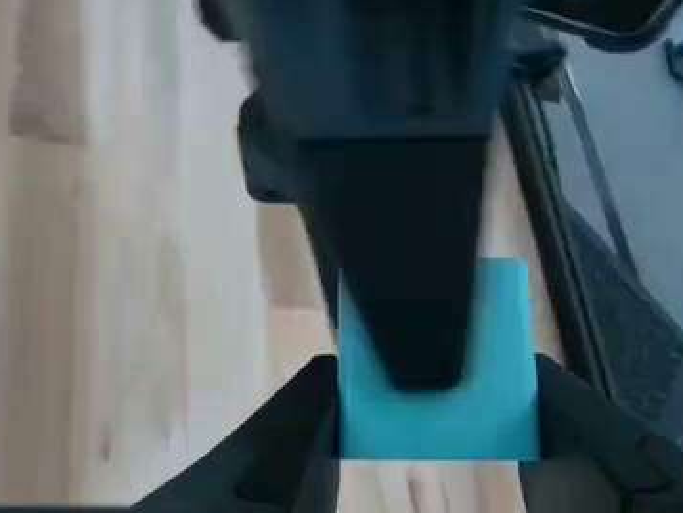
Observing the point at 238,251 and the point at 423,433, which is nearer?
the point at 423,433

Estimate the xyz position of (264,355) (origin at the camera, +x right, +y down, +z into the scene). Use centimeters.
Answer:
(-4.1, 5.3, 33.1)

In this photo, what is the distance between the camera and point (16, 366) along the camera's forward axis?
0.270 m

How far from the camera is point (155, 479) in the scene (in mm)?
278

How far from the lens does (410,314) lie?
87 millimetres

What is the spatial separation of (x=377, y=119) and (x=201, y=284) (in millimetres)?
261

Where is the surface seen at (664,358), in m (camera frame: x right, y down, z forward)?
(0.508, 0.161, 0.958)

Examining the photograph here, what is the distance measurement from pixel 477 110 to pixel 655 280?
7.099ft

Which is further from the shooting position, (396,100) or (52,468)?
(52,468)

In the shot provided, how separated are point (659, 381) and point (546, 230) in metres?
0.592

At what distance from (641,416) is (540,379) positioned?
909mm

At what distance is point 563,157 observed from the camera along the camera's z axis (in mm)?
2058

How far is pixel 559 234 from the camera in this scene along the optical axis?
481mm

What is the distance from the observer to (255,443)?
72mm

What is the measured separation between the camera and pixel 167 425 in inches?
11.43

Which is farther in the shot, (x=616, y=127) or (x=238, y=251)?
(x=616, y=127)

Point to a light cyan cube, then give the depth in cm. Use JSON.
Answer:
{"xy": [500, 345], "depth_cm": 9.2}

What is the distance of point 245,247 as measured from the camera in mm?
353
